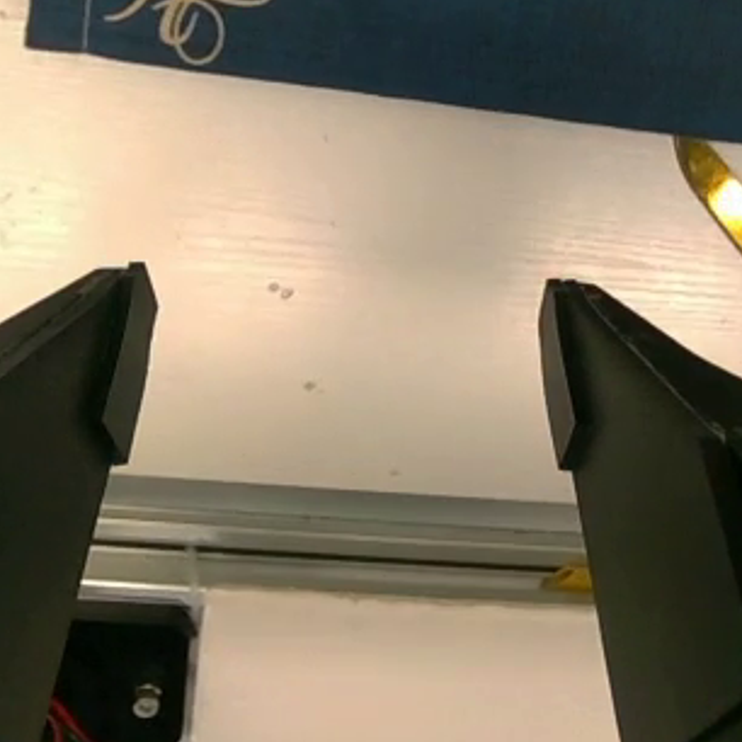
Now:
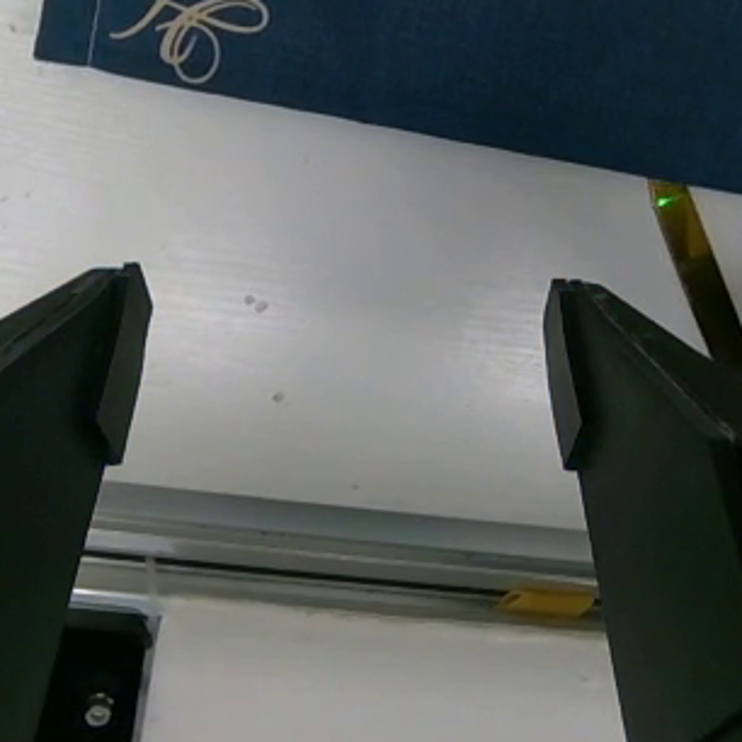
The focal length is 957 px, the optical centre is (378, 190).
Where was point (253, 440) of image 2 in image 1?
[286, 429]
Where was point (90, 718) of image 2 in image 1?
[138, 710]
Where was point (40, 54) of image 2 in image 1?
[32, 42]
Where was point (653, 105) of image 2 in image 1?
[700, 61]
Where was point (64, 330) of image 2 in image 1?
on the gripper
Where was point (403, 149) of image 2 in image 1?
[428, 121]
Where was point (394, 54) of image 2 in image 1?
[413, 21]
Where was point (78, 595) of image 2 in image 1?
[115, 588]
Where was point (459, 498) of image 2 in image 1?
[504, 479]
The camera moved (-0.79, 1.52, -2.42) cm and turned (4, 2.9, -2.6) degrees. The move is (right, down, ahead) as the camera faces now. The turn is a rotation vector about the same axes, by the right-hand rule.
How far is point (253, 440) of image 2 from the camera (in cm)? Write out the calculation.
In image 1: (286, 429)
Lens distortion: small
Without the rotation = (286, 429) rotated by (-4, -2.9, 2.6) degrees = (222, 497)
Shift in y = 497 − 440 = 57 px
Pixels from centre = 497 − 190 = 307 px
Depth = (focal length × move down − pixels from centre × move ahead) ÷ shift = (957 × 1.52 − 307 × (-2.42)) ÷ 57 = (1454.64 − (-742.94)) ÷ 57 = 2197.58 ÷ 57 = 38.6 cm
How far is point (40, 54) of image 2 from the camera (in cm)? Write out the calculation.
In image 1: (32, 42)
Lens distortion: small
Without the rotation = (32, 42) rotated by (-4, -2.9, 2.6) degrees = (-15, 91)
Shift in x = -15 − 40 = -55 px
Pixels from centre = -15 − 378 = -393 px
Depth = (focal length × move right − pixels from centre × move ahead) ÷ shift = (957 × (-0.79) − (-393) × (-2.42)) ÷ (-55) = (-756.03 − 951.06) ÷ (-55) = -1707.09 ÷ (-55) = 31.0 cm
